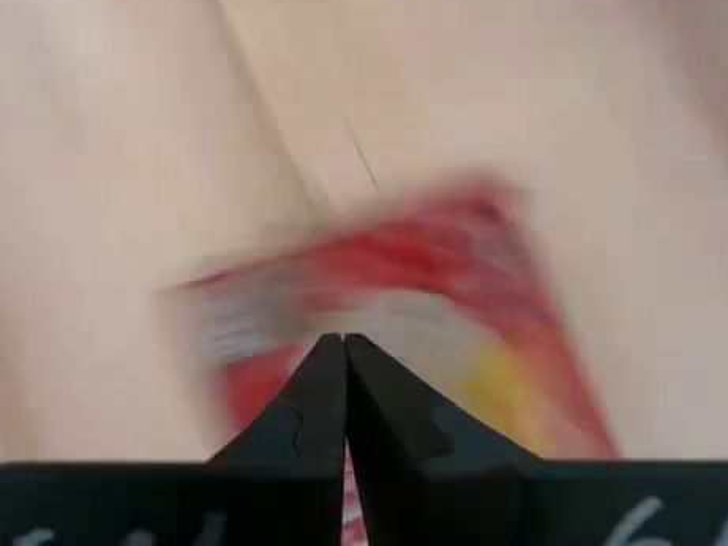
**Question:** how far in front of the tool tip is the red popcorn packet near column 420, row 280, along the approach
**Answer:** 4.2 cm.

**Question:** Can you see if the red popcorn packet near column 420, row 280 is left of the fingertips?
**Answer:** No.

